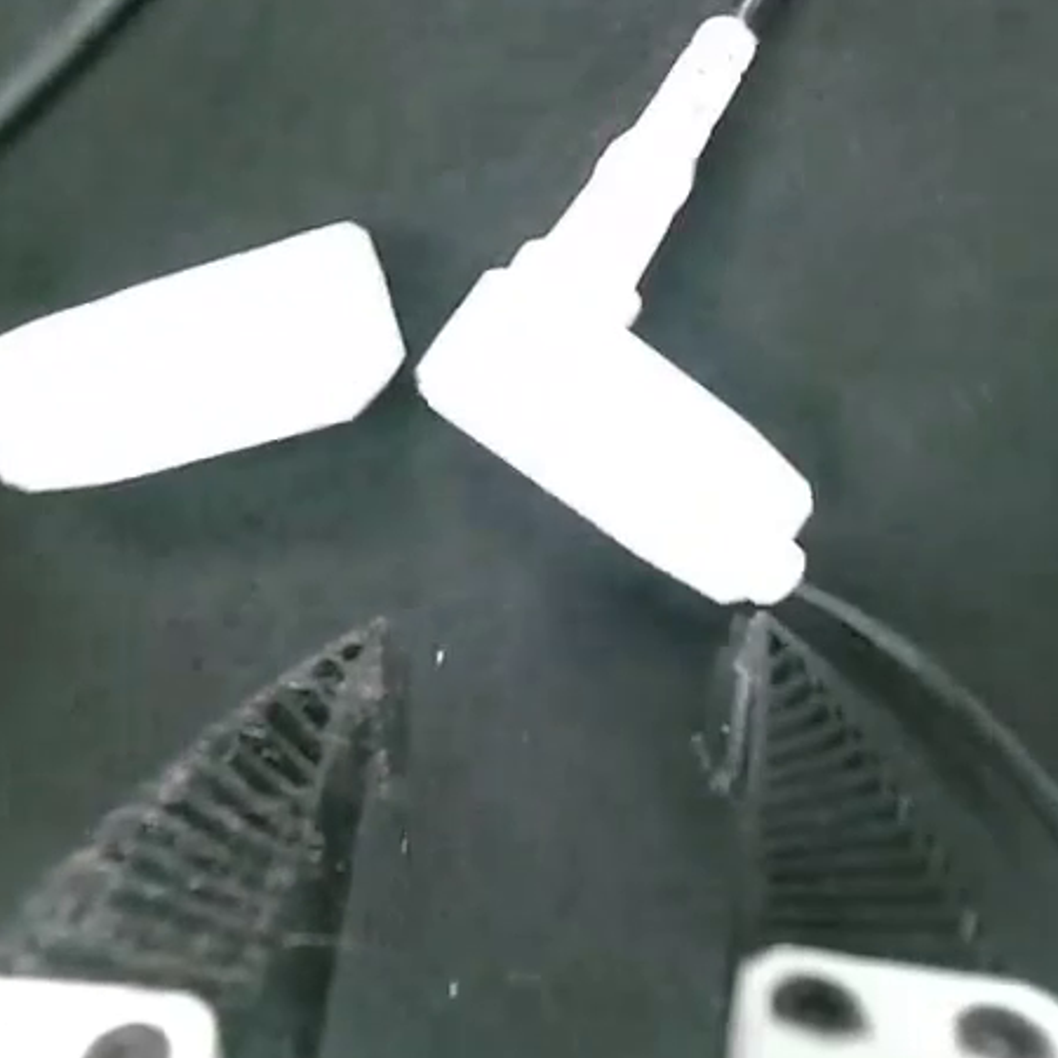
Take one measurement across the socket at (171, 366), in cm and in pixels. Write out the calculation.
Real size ≈ 2.1 cm
Endpoints: (146, 284), (201, 459)
Apparent size = √((201 - 146)² + (459 - 284)²) = 183 px
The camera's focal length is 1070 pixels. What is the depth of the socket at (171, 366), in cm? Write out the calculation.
Distance = focal length · real size / apparent size = 1070 · 2.1 / 183 = 12.3 cm
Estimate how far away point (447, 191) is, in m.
0.146
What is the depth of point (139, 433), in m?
0.128
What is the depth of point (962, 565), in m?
0.160
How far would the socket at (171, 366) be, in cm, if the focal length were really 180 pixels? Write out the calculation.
Distance = focal length · real size / apparent size = 180 · 2.1 / 183 = 2.1 cm
